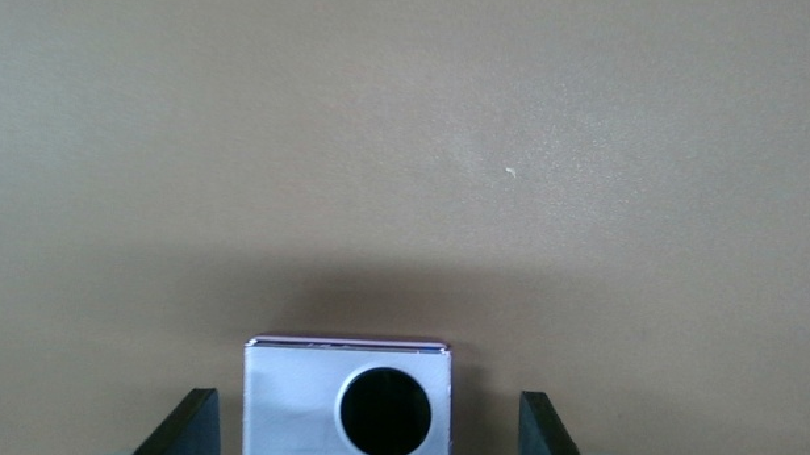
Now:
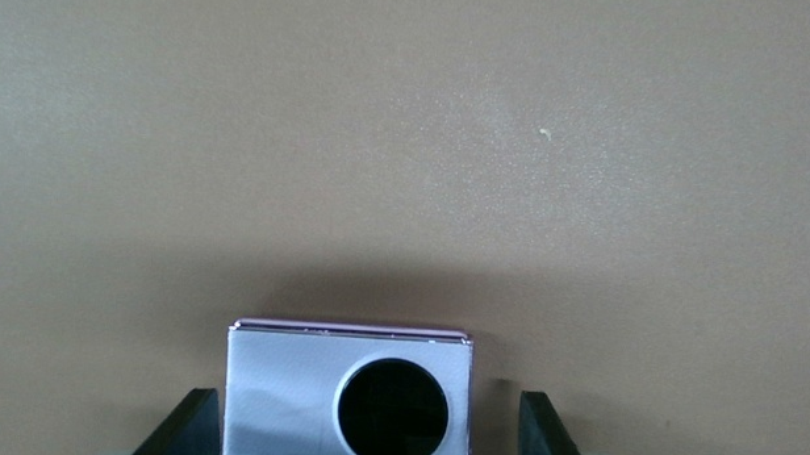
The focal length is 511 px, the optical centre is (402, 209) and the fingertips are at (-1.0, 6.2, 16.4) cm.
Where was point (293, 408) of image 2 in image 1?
[302, 410]
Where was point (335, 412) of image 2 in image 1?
[337, 413]
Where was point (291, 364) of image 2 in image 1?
[299, 374]
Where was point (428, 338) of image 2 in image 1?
[413, 350]
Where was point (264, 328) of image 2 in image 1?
[276, 343]
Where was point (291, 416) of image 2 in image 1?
[300, 417]
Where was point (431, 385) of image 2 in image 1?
[417, 389]
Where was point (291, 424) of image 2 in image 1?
[300, 423]
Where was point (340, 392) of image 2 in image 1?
[341, 396]
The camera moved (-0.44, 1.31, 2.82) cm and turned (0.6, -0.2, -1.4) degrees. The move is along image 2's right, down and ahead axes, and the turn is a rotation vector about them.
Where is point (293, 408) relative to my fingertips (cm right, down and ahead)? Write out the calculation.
Match in image 1: (302, 410)
Lens distortion: small
Without the rotation = (302, 410) rotated by (-0.6, 0.2, 1.4) degrees = (298, 414)
Parallax in y = 414 − 408 = 6 px, too small to triangulate
Depth by eye ≈ 15.1 cm
Right of the camera = (x − centre x) × depth / focal length = (293 − 402) × 15.1 / 511 = -3.2 cm
Down from the camera = (y − centre y) × depth / focal length = (408 − 209) × 15.1 / 511 = 5.9 cm
From the fingertips = (right, down, depth) − fingertips = (-3.2, 5.9, 15.1) − (-1.0, 6.2, 16.4) = (-2.2, -0.3, -1.3) cm
Between the fingers? maybe
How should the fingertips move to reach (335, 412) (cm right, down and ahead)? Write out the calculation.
Match in image 1: (337, 413)
Lens distortion: small
Without the rotation = (337, 413) rotated by (-0.6, 0.2, 1.4) degrees = (333, 417)
Parallax in y = 417 − 412 = 5 px, too small to triangulate
Depth by eye ≈ 15.0 cm
Right of the camera = (x − centre x) × depth / focal length = (335 − 402) × 15.0 / 511 = -2.0 cm
Down from the camera = (y − centre y) × depth / focal length = (412 − 209) × 15.0 / 511 = 6.0 cm
From the fingertips = (right, down, depth) − fingertips = (-2.0, 6.0, 15.0) − (-1.0, 6.2, 16.4) = (-1.0, -0.2, -1.4) cm
Between the fingers? yes
